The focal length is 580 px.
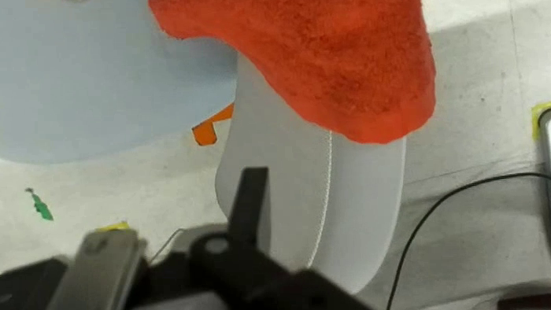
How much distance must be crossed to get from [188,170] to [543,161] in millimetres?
826

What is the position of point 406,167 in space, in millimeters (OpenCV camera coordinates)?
(309, 30, 1337)

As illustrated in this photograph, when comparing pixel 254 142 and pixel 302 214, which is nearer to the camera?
pixel 302 214

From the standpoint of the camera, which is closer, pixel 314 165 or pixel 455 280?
pixel 314 165

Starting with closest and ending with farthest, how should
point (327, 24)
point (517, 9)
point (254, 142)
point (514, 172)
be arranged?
point (327, 24)
point (254, 142)
point (517, 9)
point (514, 172)

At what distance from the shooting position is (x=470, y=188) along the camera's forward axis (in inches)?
53.17

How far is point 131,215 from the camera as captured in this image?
1.432 meters

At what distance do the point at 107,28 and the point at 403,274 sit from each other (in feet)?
3.362

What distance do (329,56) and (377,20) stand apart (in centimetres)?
3.1

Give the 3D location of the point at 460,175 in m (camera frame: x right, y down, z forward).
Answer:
(0.438, 0.048, 1.340)

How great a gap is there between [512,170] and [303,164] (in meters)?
1.086

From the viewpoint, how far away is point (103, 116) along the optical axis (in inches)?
31.34

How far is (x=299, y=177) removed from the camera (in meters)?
0.396

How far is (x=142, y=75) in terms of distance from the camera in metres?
0.767

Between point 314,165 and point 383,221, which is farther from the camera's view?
point 314,165

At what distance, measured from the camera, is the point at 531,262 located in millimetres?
1435

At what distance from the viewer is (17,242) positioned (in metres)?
1.484

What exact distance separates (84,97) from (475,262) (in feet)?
3.502

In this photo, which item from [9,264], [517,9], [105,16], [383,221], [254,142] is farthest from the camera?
[9,264]

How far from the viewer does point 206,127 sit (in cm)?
130.1

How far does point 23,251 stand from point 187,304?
1528 millimetres

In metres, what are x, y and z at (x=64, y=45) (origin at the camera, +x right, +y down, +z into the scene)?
(-0.266, -0.140, 0.754)

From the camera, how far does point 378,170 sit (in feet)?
1.079
